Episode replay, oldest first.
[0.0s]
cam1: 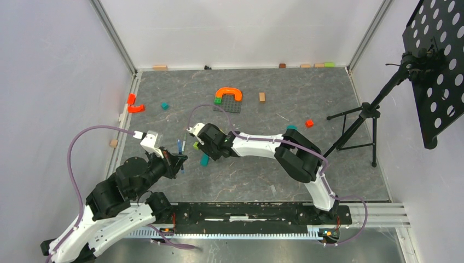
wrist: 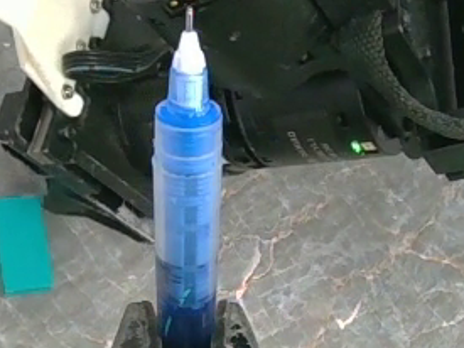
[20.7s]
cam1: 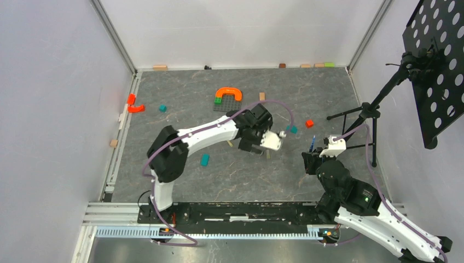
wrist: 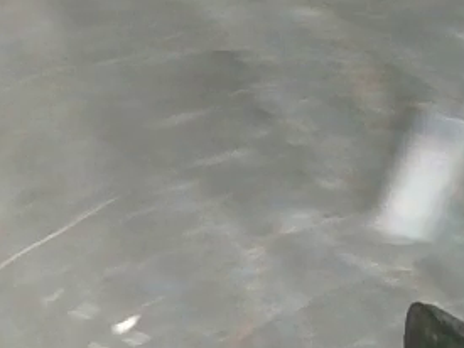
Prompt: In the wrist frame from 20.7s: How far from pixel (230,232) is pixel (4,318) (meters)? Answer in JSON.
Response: {"answer_m": 0.115}

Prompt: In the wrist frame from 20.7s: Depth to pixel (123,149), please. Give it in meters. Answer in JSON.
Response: {"answer_m": 0.223}

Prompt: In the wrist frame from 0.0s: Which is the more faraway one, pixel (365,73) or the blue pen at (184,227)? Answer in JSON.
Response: {"answer": "pixel (365,73)"}

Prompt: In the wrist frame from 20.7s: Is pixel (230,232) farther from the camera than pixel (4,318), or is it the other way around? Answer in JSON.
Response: {"answer": "pixel (4,318)"}

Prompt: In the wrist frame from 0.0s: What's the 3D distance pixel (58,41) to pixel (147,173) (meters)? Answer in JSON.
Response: {"answer_m": 0.064}

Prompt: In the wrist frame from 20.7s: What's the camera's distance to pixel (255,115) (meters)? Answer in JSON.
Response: {"answer_m": 0.203}

